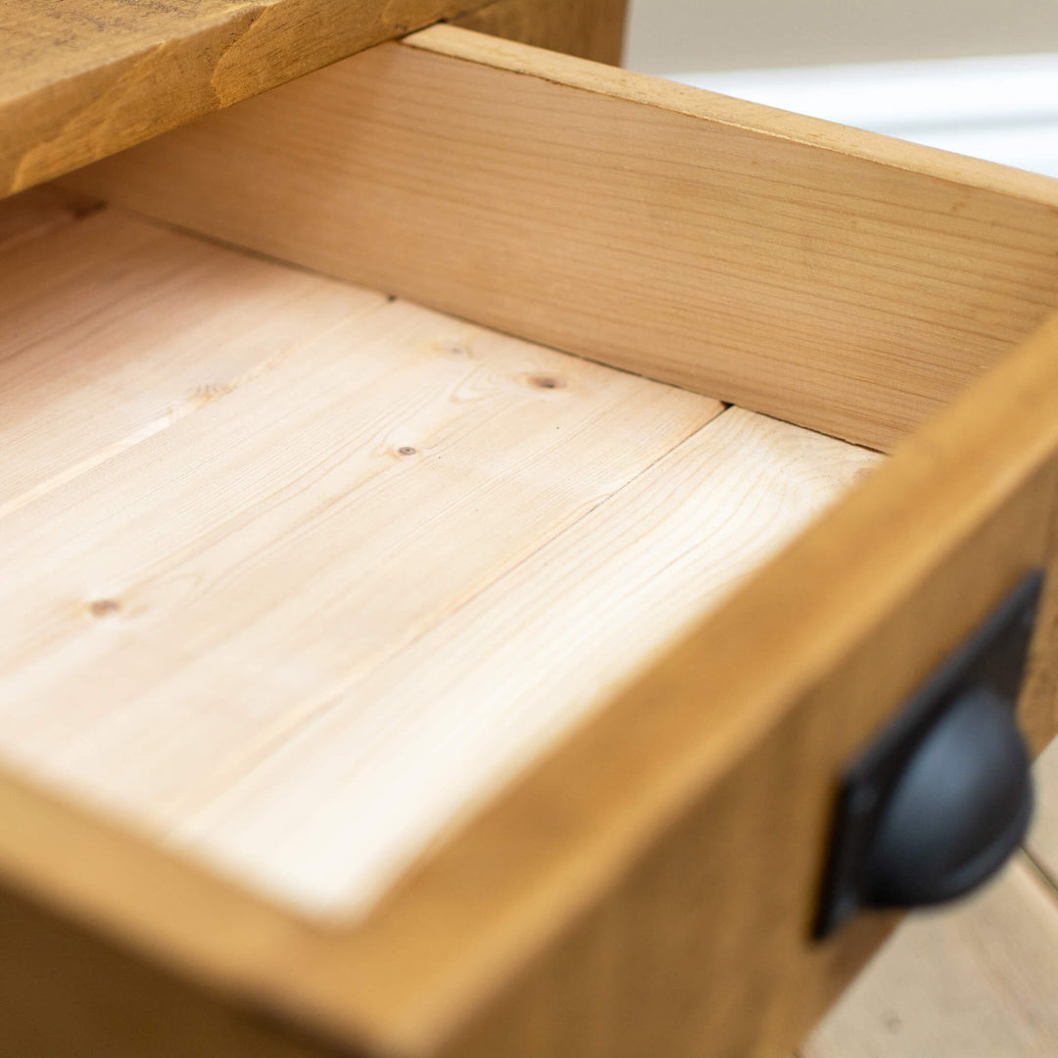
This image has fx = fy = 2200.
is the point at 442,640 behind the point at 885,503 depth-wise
Yes.
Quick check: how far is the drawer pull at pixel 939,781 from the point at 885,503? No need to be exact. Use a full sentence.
The distance separating the drawer pull at pixel 939,781 and the point at 885,503 is roughly 66mm.
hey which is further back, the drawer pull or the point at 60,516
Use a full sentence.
Of the drawer pull and the point at 60,516, the one with the larger depth is the point at 60,516.
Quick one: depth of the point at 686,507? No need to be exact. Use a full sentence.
Seen from the camera, the point at 686,507 lies at a depth of 632mm.
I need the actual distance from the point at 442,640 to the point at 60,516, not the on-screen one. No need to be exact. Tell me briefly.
Straight-line distance, the point at 442,640 to the point at 60,516: 124mm.
